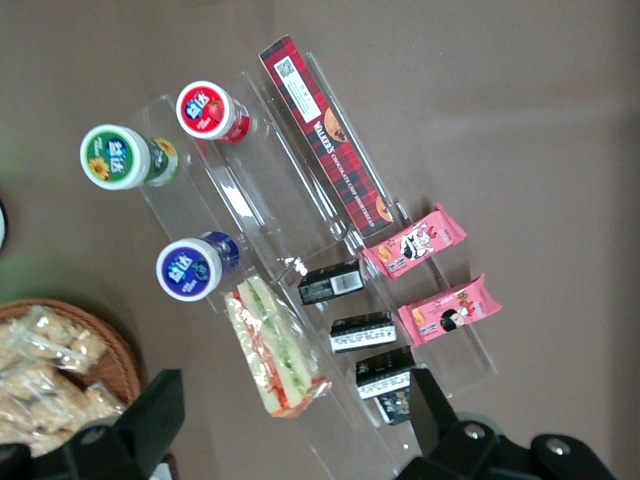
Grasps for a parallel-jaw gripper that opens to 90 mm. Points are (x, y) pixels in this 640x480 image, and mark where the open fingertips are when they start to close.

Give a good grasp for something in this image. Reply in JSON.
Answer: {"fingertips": [[305, 155], [351, 128]]}

